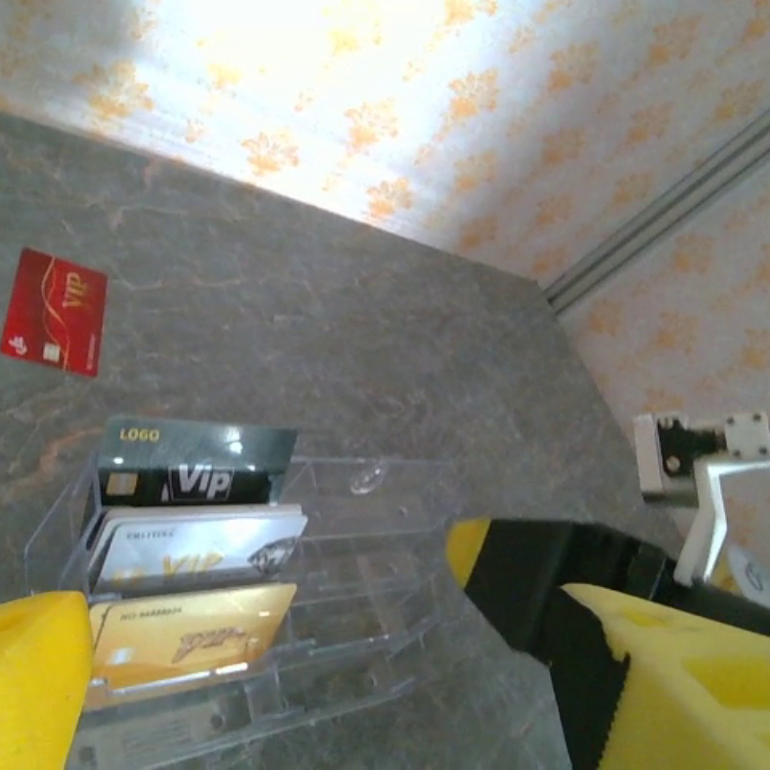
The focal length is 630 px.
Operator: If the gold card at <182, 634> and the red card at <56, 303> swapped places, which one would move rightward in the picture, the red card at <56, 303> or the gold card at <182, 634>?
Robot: The red card.
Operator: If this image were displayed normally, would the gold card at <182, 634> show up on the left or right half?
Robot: Left.
